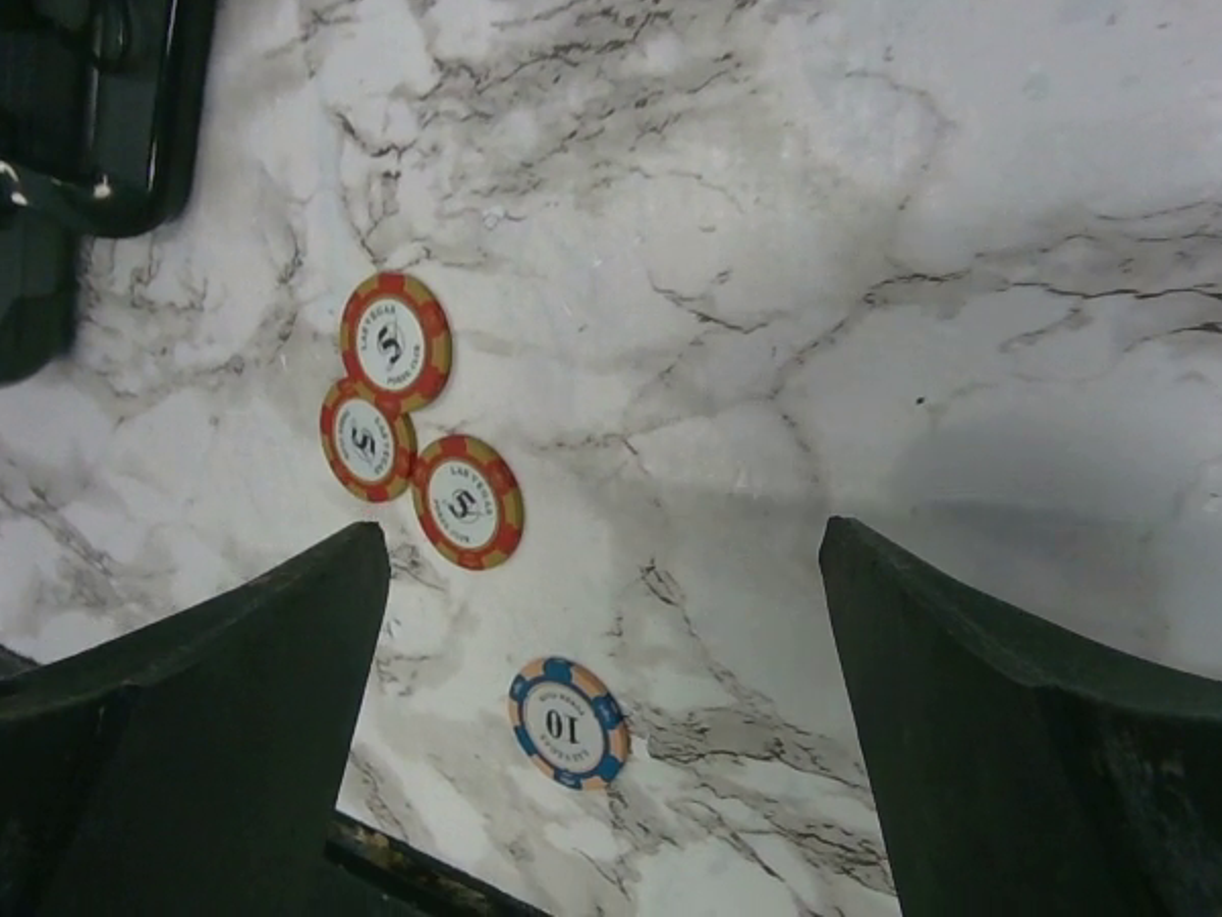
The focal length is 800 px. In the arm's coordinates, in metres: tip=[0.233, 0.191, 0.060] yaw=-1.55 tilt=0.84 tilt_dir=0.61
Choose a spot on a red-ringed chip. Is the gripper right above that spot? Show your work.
Red-ringed chip: pixel (465, 488)
Going straight down, the gripper lands at: (715, 481)
Gap right in the image ≈ -0.076 m
Gap up in the image ≈ -0.010 m
Image right, in the arm's axes = (cos(yaw), sin(yaw)) = (cos(-1.55), sin(-1.55)) = (0.021, -1.000)
Image up, in the arm's axes = (-sin(yaw), cos(yaw)) = (1.000, 0.021)
Move = gap right × image right + gap up × image up = -0.076 × (0.021, -1.000) + (-0.010) × (1.000, 0.021) = (-0.012, 0.076) m
Goal = tip + move = (0.233, 0.191) + (-0.012, 0.076) = (0.221, 0.267) m
Length of the move = √((-0.012)² + 0.076²) = 0.077 m
Lined up (within 0.02 m)? 0.077 ≥ 0.02, so no
